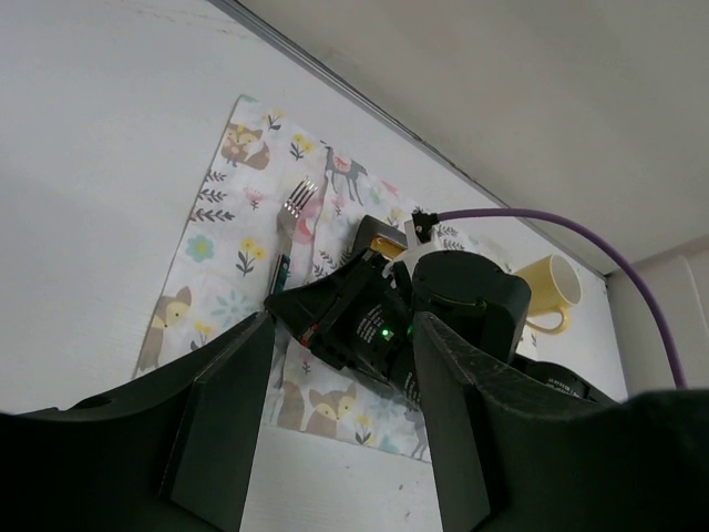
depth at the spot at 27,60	14 inches
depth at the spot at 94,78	16 inches
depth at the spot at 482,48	23 inches
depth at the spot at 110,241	14 inches
